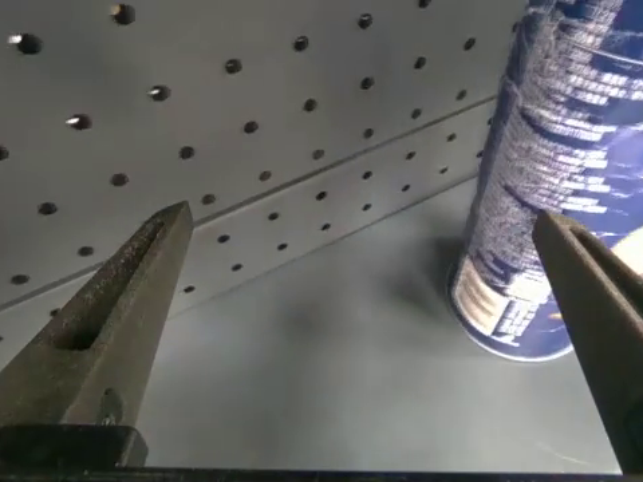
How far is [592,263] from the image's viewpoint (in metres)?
0.098

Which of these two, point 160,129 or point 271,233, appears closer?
point 160,129

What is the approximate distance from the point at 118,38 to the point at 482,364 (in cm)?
18.1

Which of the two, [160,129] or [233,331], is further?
[233,331]

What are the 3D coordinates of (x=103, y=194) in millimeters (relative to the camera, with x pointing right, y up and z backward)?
(-74, 16, -149)

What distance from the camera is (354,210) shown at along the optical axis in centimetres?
22.2

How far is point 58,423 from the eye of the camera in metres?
0.065

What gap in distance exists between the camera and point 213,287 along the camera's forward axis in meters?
0.212

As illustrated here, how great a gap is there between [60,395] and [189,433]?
12.5 centimetres

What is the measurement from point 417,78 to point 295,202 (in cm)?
7.3

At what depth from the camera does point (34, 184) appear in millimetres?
135

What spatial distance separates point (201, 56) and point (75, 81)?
1.38 inches

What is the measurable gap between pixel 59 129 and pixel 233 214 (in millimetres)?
73

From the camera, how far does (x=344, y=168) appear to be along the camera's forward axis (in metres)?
0.196

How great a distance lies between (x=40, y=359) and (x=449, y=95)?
0.589 ft

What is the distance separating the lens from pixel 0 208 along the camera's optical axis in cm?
13.5

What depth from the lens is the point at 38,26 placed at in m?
0.107

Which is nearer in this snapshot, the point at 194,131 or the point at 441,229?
the point at 194,131

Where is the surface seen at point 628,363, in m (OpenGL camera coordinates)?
(0.060, -0.024, -0.084)

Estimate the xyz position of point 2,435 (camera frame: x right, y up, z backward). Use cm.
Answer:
(-4.6, -2.8, -6.2)

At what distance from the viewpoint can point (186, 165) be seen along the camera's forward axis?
0.156 metres
